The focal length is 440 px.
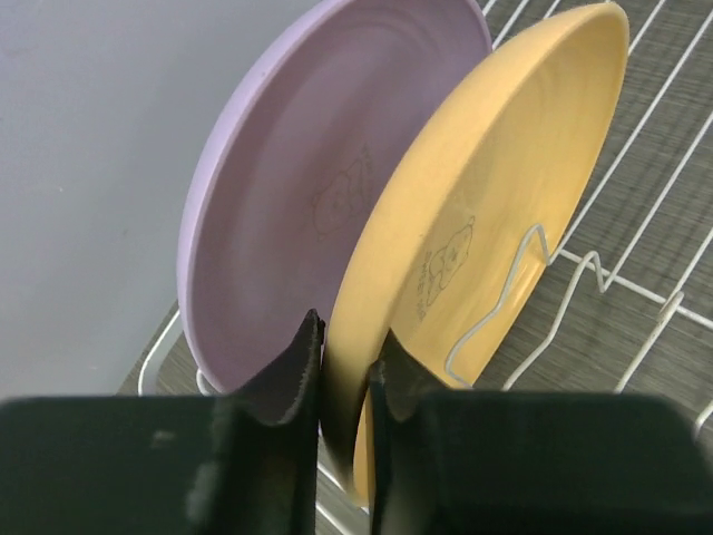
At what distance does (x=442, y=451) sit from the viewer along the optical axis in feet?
0.124

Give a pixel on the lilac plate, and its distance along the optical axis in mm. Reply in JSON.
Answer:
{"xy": [301, 167], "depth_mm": 171}

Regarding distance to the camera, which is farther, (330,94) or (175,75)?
(175,75)

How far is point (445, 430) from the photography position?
3.8 centimetres

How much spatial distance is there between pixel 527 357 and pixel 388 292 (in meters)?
0.195

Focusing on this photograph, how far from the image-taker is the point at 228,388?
0.554ft

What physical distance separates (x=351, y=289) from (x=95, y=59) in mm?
246

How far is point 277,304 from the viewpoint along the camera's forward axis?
0.189 metres

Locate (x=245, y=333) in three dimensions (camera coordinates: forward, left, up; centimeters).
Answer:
(17.5, 4.5, -2.6)

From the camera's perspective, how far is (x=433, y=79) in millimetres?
196

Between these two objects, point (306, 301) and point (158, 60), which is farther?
point (158, 60)

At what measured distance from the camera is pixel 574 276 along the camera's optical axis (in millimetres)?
258

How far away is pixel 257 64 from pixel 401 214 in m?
0.071

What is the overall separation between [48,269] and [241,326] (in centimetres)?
19.6

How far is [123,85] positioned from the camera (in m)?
0.268

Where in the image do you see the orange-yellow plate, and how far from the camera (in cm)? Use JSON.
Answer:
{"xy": [502, 201], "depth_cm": 20.6}

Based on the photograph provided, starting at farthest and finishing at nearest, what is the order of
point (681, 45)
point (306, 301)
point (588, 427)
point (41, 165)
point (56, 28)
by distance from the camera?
point (681, 45), point (41, 165), point (56, 28), point (306, 301), point (588, 427)

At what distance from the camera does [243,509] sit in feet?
0.145

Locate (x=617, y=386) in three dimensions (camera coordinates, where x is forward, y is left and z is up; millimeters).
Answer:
(240, -144, -64)
